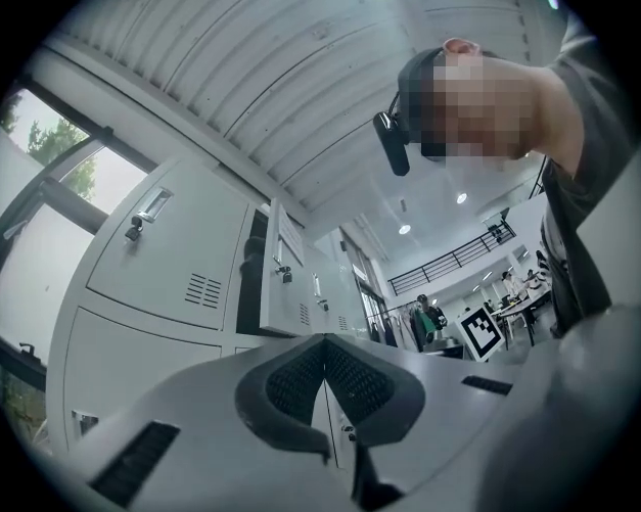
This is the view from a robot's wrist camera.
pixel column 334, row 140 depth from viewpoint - 124.5 cm
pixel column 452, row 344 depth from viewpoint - 14.3 cm
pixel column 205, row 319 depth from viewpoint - 24.5 cm
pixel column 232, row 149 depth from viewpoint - 108.4 cm
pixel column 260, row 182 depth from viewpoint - 129.8 cm
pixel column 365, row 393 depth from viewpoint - 6.3 cm
